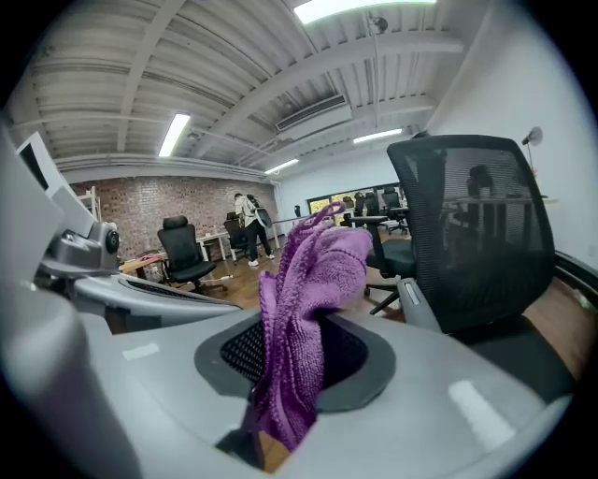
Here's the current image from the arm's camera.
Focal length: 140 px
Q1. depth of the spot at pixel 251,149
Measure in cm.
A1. 339.0 cm.

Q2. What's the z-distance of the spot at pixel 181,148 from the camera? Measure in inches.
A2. 95.7 in.

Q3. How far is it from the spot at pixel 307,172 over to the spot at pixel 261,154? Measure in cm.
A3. 192.2 cm.

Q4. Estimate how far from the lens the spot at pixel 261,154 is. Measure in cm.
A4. 364.8 cm.

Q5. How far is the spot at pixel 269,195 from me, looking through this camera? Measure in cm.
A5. 577.9 cm.

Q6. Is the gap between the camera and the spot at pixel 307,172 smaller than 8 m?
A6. Yep.

